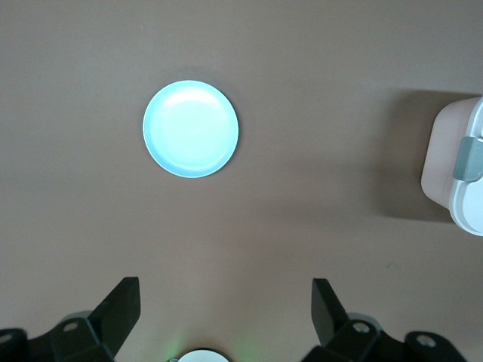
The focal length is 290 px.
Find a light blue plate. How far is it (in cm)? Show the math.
Pixel: (190, 124)
Edge pixels: (190, 81), (190, 177)
Apparent span = 177 − 81 = 96 px
Real span ≈ 18.6 cm
Distance = focal length × real span ÷ apparent span = 290 × 18.6 ÷ 96 = 56.2 cm
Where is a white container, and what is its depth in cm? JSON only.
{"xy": [458, 122], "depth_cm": 47.0}
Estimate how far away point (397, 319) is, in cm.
66.2
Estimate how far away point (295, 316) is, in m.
0.67
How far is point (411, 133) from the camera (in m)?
0.57
